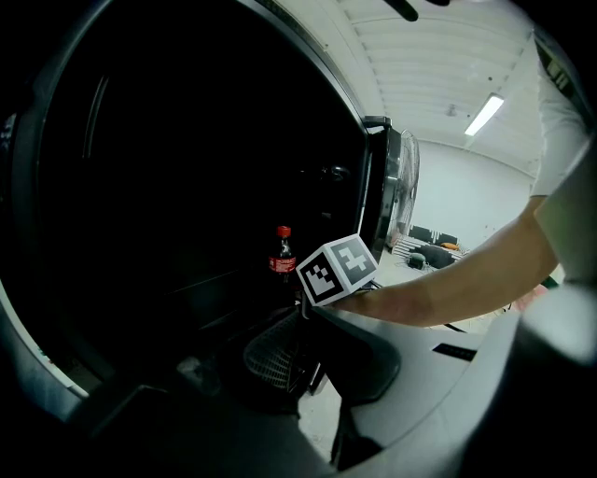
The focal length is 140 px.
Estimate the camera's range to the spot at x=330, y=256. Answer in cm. 15.9
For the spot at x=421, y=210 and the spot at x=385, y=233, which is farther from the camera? spot at x=421, y=210
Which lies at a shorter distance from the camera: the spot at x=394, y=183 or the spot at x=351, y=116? spot at x=351, y=116
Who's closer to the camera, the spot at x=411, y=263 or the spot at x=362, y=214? spot at x=362, y=214
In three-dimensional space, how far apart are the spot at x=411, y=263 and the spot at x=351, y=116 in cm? 272.5
